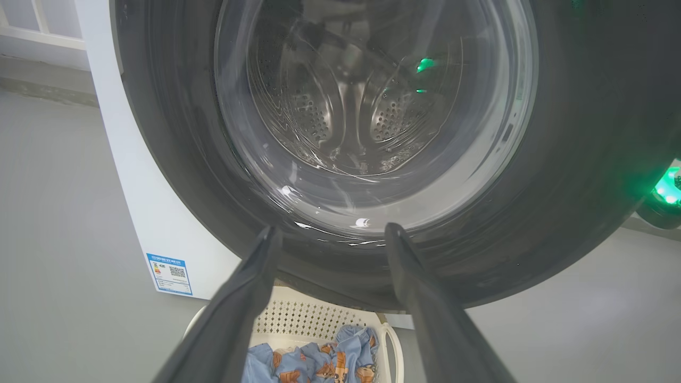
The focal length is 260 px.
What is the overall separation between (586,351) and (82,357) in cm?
104.1

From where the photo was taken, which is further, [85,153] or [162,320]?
[85,153]

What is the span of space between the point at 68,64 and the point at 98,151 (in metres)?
0.585

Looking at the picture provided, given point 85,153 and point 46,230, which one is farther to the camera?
point 85,153

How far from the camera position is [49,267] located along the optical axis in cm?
49.8

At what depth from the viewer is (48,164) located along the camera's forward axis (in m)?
0.729

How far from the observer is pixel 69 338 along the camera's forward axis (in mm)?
412

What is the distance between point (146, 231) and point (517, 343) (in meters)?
0.791

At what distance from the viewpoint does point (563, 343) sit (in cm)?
61.1

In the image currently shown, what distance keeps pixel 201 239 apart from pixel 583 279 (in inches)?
43.86

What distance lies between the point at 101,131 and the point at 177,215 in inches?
33.99

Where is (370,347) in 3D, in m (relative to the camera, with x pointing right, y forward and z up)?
(0.048, 0.413, -0.258)

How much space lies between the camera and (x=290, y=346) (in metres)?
0.485

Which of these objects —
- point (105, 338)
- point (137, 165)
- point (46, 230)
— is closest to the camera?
point (137, 165)

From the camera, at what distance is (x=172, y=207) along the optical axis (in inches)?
14.54

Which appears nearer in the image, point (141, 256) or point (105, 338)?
point (105, 338)

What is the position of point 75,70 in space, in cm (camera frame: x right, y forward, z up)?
(-114.8, 107.9, 50.0)

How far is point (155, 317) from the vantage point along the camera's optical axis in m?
0.475

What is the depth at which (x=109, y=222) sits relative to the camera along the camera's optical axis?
2.036 ft

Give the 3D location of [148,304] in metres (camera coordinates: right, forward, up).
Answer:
(-0.365, 0.488, -0.227)

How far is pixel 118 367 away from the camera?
39.9 cm

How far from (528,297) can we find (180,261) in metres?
0.853

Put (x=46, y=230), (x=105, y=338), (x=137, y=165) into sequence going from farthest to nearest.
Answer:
(x=46, y=230)
(x=105, y=338)
(x=137, y=165)
